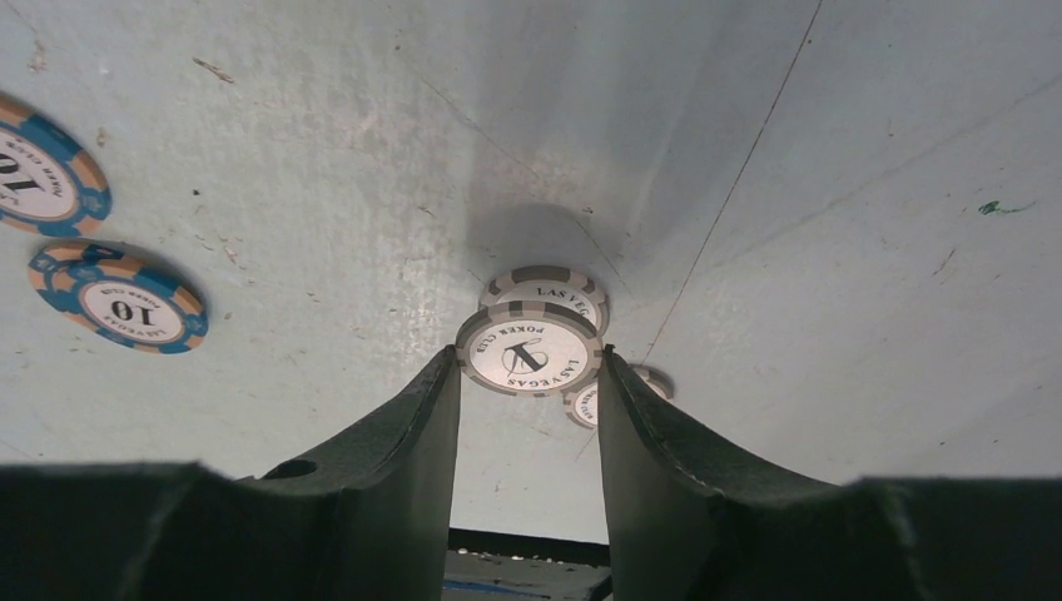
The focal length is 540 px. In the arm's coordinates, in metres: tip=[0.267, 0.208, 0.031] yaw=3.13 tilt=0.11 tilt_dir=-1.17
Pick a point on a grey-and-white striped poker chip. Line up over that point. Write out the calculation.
Grey-and-white striped poker chip: pixel (540, 282)
Going straight down, the gripper lands at: (529, 361)
Offset right in the image ~ 0.002 m
Offset up in the image ~ 0.015 m
Image right, in the arm's axes = (cos(yaw), sin(yaw)) = (cos(3.13), sin(3.13)) = (-1.000, 0.012)
Image up, in the arm's axes = (-sin(yaw), cos(yaw)) = (-0.012, -1.000)
Move = offset right * image right + offset up * image up = 0.002 * (-1.000, 0.012) + 0.015 * (-0.012, -1.000) = (-0.002, -0.015) m
New position = tip + move = (0.267, 0.208) + (-0.002, -0.015) = (0.265, 0.193) m
Distance to move = sqrt((-0.002)**2 + (-0.015)**2) = 0.015 m
Lined up already (within 0.02 m)? 0.015 < 0.02, so yes
